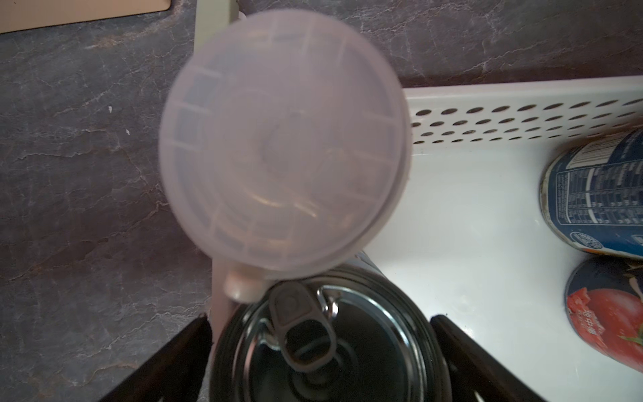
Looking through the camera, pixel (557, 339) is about 18 centimeters away.
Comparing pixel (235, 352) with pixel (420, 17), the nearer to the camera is pixel (235, 352).
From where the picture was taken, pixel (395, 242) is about 19 centimeters away.
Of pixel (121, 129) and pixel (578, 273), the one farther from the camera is pixel (121, 129).
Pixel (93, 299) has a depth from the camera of 20 centimeters.
